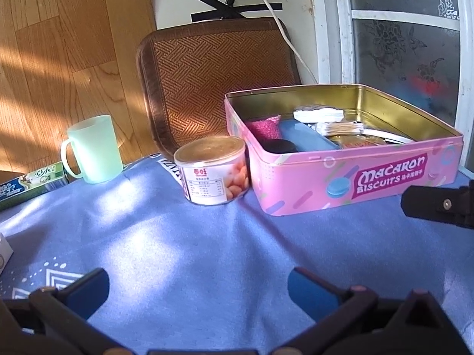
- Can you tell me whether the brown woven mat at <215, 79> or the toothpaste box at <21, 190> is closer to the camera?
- The toothpaste box.
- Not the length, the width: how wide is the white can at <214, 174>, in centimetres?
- Probably around 7.6 cm.
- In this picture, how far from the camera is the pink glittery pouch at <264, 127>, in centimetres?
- Roughly 37.9 cm.
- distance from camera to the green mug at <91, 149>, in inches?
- Close to 16.9 in.
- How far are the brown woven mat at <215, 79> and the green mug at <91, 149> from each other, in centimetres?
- Around 28.2 cm, point to point.
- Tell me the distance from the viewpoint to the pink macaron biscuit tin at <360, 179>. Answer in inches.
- Approximately 10.7 in.
